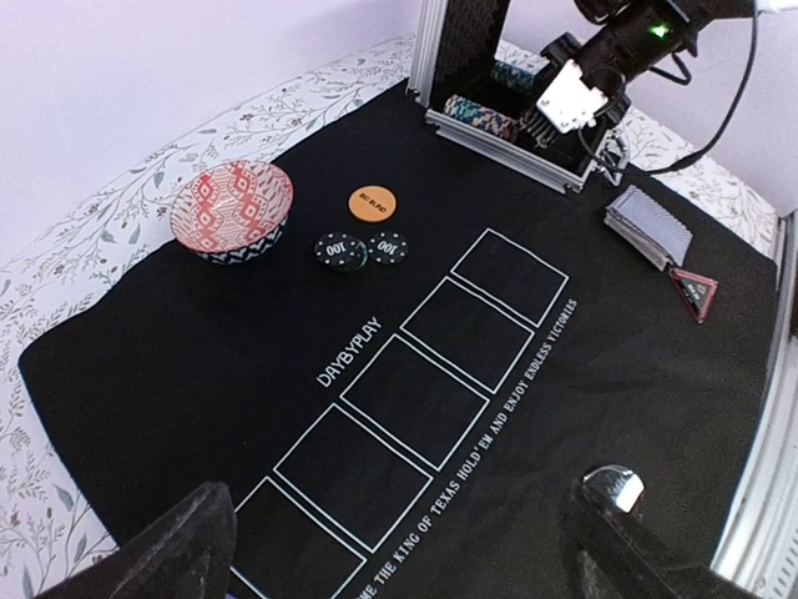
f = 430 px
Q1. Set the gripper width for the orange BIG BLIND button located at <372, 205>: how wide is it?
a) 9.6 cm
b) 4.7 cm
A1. b

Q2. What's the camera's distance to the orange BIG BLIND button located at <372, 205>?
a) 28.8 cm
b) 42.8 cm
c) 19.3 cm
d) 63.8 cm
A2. b

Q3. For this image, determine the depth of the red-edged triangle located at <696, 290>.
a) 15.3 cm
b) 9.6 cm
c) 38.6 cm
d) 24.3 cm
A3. c

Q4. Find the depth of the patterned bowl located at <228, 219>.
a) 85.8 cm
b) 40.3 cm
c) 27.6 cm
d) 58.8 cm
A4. b

